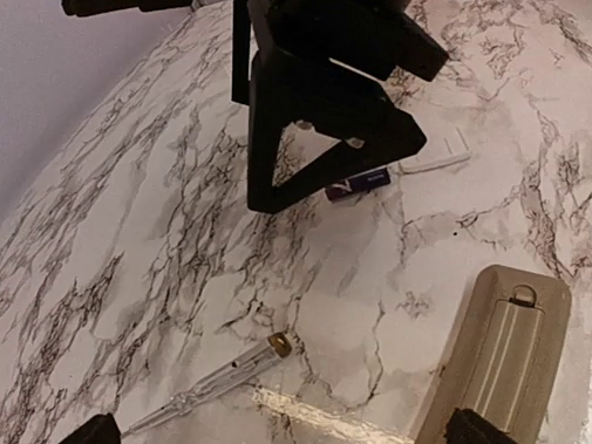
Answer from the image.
[request] What depth would a depth sensor at the camera report for the spot at pixel (x=311, y=333)? Roughly is fine.
[reply] 208 millimetres
[request] Along the viewing direction, how far away is the spot at pixel (x=211, y=212)? Roughly is fine.
[reply] 299 millimetres
[request] What distance separates the spot at pixel (x=133, y=185) from the camera? Roughly is fine.
[reply] 371 millimetres
